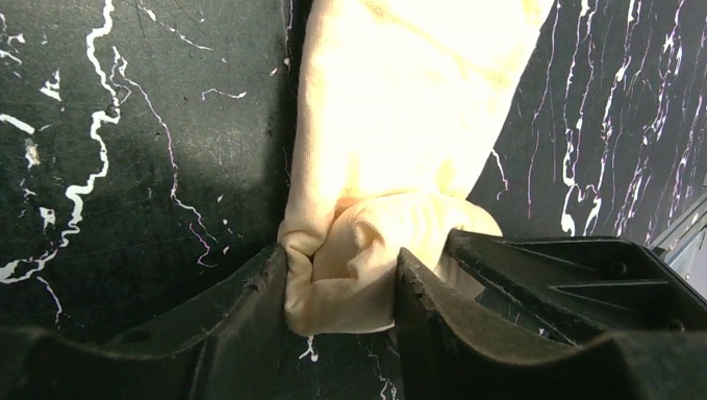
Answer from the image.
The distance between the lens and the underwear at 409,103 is 15.6 cm.
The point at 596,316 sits 15.4 cm from the camera.
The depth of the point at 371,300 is 14.2 cm.
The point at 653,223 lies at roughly 46.5 cm from the camera.
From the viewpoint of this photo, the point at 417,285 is 10.6 cm away.
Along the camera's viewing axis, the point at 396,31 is 14.3 cm out.
